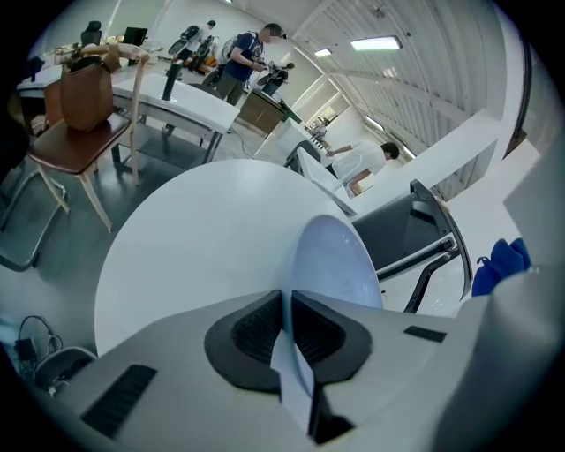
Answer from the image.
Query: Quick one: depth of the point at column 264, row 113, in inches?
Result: 80.9 in
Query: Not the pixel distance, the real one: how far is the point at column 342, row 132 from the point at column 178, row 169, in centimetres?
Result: 593.2 cm
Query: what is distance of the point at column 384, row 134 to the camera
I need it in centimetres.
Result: 352.0 cm
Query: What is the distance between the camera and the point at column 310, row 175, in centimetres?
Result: 84.6 cm
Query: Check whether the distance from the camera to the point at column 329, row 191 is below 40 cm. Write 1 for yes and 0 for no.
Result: 0
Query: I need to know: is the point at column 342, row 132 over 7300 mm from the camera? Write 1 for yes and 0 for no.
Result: 0
